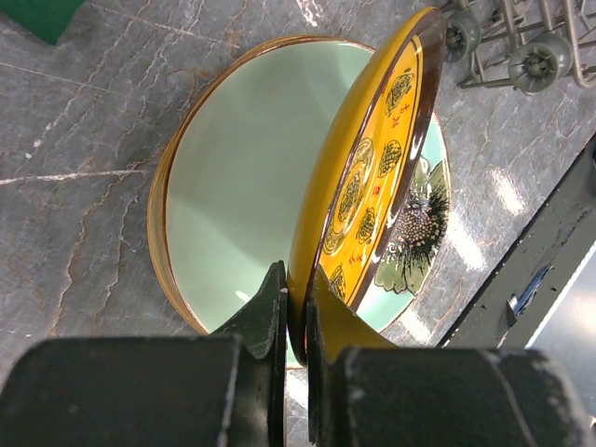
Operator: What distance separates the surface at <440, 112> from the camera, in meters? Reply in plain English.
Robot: Measured from the camera, the surface at <440, 112> is 0.293 meters away.
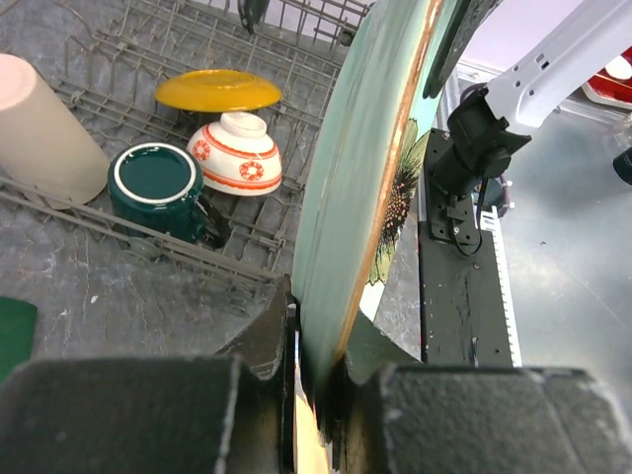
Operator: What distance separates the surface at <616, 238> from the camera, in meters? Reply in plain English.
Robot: Measured from the camera, the surface at <616, 238> is 0.617 meters away.
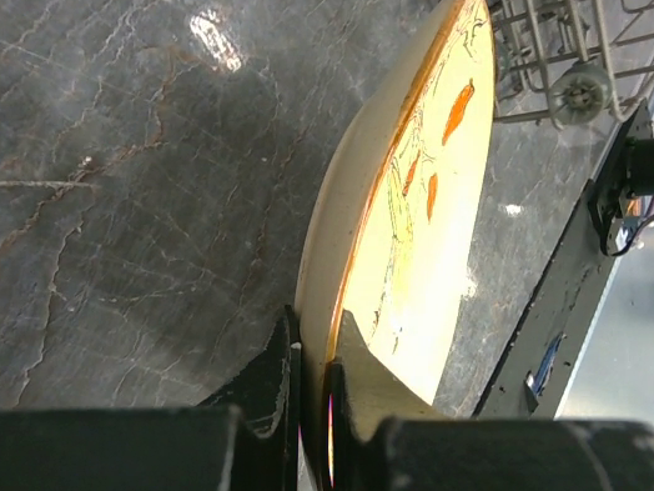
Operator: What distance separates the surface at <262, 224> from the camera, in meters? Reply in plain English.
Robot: Measured from the camera, the surface at <262, 224> is 0.227 meters away.
